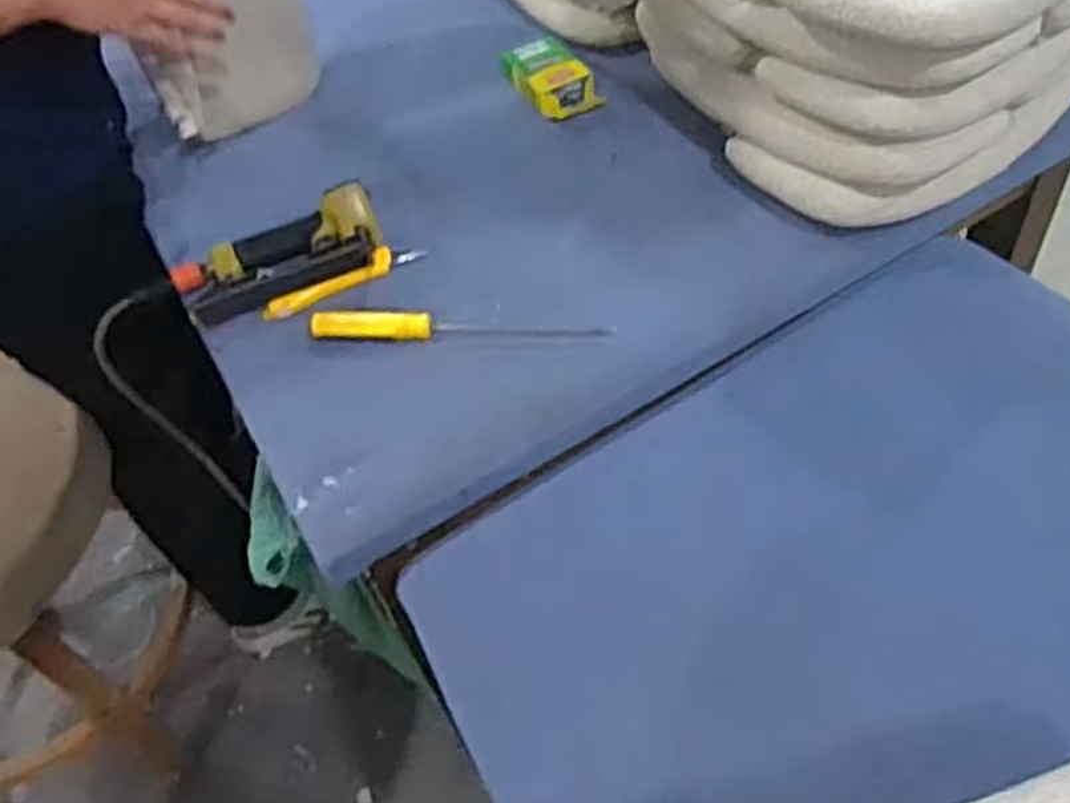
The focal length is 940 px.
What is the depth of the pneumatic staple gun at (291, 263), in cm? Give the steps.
Opposite edges: (187, 309), (376, 215)
True size ≈ 22.2 cm
Size in the image = √((376 − 187)² + (309 − 215)²) = 211 px
Distance = focal length × true size ÷ size in the image = 940 × 22.2 ÷ 211 = 98.9 cm
